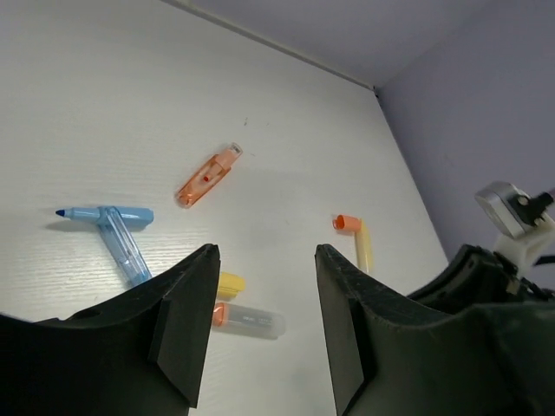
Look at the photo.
Question: ok so the spot at [120, 64] and the spot at [128, 186], which one is further away from the camera in this shot
Answer: The spot at [120, 64].

Question: The spot at [144, 213] or the spot at [390, 244]: which one is farther away from the camera?
Answer: The spot at [390, 244].

Question: What's the 3D distance the spot at [120, 64] to the spot at [440, 139]? In m, please. No need to be exact.
Answer: Around 0.69 m.

Question: How far away does the spot at [440, 139] sit from the point where this was shot? In m, please. No need to be exact.
Answer: Around 0.79 m.

Question: In this picture, how far from the camera is the spot at [244, 49]? In m, please. No need to be exact.
Answer: Around 0.56 m.

Question: Could you work out the distance between the spot at [128, 186] and the spot at [144, 213]? In m, please. No need to be exact.
Answer: Around 0.04 m.

Question: From the camera, how far is the spot at [219, 128]? In m, please. No need to be exact.
Answer: Around 0.44 m.

